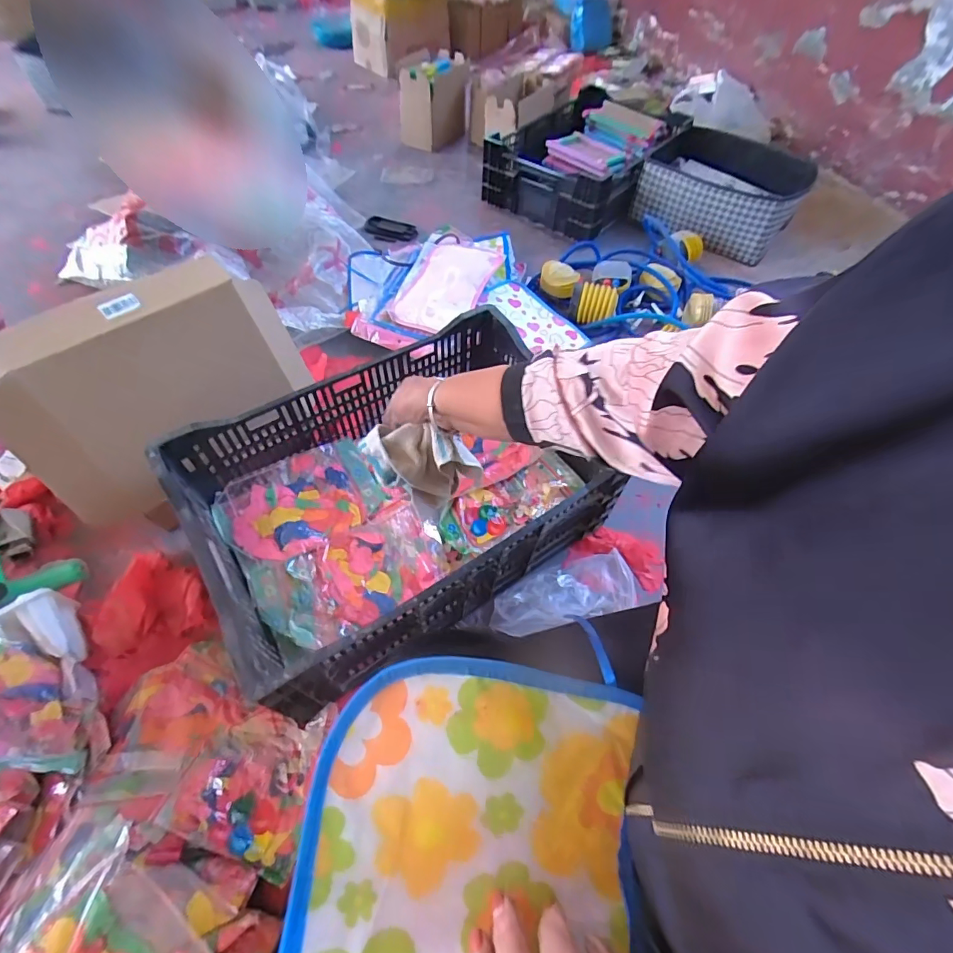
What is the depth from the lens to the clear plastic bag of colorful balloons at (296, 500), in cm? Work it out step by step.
Edge pixels: (223, 537), (376, 468)
True size across the view ≈ 28.0 cm
Apparent size = √((376 − 223)² + (537 − 468)²) = 168 px
Focal length ≈ 470 px
Distance = focal length × true size ÷ apparent size = 470 × 28.0 ÷ 168 = 78.3 cm
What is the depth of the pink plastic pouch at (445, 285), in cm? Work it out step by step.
Edge pixels: (474, 242), (416, 330)
True size across the view ≈ 25.8 cm
Apparent size = √((474 − 416)² + (330 − 242)²) = 105 px
Distance = focal length × true size ÷ apparent size = 470 × 25.8 ÷ 105 = 115.5 cm
